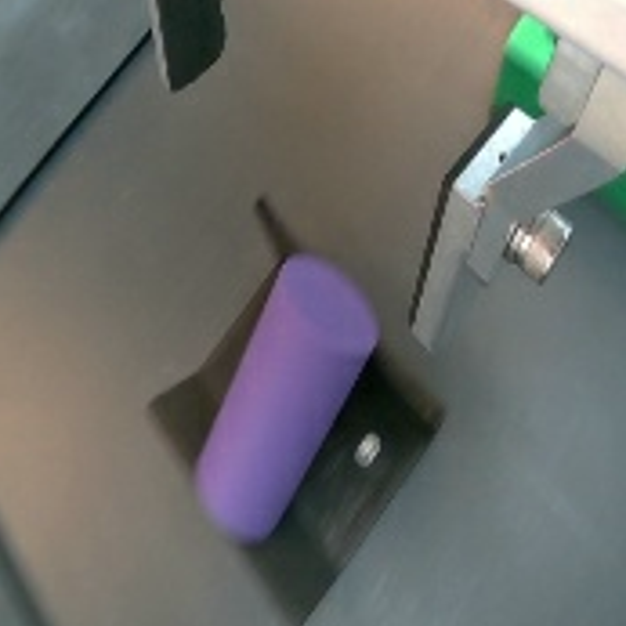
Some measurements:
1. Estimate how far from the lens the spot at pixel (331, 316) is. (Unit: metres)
~0.25 metres.
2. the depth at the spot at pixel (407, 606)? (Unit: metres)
~0.31 metres.
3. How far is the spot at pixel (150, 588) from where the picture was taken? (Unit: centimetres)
~33 centimetres.
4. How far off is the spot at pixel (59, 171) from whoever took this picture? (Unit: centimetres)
~39 centimetres.
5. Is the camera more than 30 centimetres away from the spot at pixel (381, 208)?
Yes.
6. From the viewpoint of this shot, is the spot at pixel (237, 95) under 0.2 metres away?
No.
